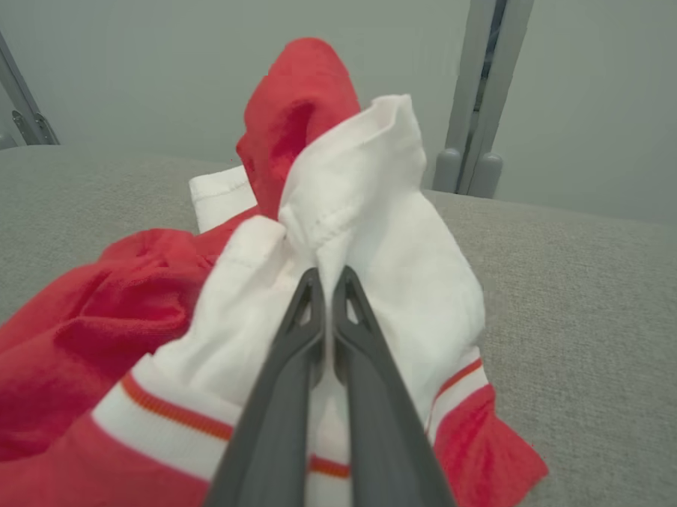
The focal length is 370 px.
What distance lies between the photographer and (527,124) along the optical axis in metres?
0.587

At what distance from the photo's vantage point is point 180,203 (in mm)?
305

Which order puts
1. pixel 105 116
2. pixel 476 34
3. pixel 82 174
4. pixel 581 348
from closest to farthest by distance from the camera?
pixel 581 348 < pixel 82 174 < pixel 476 34 < pixel 105 116

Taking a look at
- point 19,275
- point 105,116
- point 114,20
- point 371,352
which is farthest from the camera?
point 105,116

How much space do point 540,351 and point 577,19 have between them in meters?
0.504

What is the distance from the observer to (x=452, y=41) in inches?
21.30

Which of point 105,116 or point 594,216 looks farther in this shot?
point 105,116

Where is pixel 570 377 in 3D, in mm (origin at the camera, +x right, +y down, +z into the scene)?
(113, 61, 187)

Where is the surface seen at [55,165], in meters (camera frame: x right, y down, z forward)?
(-0.308, -0.096, 0.377)

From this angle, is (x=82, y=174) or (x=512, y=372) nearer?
(x=512, y=372)

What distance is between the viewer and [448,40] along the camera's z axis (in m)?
0.541

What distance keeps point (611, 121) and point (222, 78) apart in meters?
0.639

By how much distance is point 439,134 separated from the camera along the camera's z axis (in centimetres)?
63.6

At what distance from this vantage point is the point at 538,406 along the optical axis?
0.577ft

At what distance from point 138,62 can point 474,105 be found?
0.634m

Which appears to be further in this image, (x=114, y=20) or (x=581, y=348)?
(x=114, y=20)

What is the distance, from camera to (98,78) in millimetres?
737

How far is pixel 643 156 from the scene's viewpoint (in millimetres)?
564

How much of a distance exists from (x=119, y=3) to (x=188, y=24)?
0.143 metres

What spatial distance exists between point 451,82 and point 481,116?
0.242 ft

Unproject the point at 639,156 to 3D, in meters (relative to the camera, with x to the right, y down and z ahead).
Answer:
(0.450, -0.145, 0.565)

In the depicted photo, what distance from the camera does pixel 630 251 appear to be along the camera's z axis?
26.4 centimetres

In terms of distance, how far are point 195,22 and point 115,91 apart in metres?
0.267
